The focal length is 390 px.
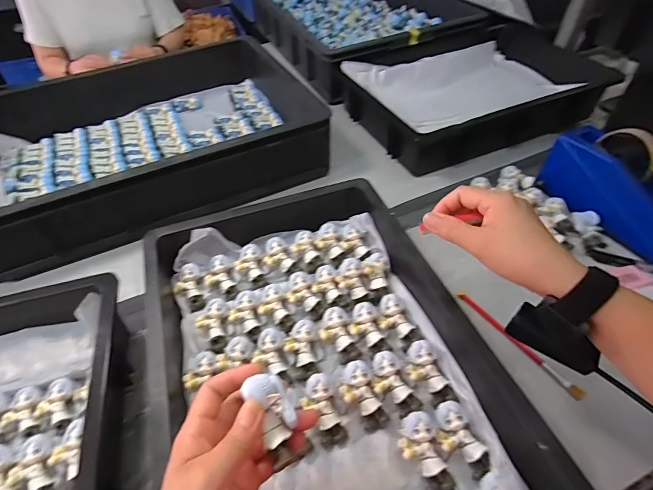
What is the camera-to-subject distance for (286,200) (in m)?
0.539

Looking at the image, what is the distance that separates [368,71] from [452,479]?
714 mm

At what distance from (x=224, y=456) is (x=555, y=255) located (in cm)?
28.8

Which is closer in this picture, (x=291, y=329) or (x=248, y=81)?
(x=291, y=329)

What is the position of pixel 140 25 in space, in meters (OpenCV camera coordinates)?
(-0.534, -0.628, 1.057)

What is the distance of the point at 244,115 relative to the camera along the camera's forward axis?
78.0cm

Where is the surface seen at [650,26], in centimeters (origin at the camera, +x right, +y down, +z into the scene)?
(41.1, -28.0, 52.4)

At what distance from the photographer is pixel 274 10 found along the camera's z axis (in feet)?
3.240

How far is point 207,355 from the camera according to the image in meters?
0.403

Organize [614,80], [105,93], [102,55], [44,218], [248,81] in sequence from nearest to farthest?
[44,218] < [614,80] < [105,93] < [248,81] < [102,55]

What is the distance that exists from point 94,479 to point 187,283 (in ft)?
0.752

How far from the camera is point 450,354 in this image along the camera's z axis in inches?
16.22

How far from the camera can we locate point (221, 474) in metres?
0.234

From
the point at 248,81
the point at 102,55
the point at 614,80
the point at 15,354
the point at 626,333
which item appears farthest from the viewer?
the point at 102,55

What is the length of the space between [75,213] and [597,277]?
0.627 metres

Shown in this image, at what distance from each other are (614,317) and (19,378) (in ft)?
1.894

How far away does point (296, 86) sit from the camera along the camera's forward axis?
2.251 feet

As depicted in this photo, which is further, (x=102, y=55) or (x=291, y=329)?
(x=102, y=55)

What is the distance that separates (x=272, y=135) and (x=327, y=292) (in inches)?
10.87

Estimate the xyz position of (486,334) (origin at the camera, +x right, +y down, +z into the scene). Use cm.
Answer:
(19.6, 11.0, 50.2)

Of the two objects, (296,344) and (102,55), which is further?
(102,55)

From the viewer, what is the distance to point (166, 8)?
3.504 feet

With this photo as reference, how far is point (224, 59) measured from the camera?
2.803 ft
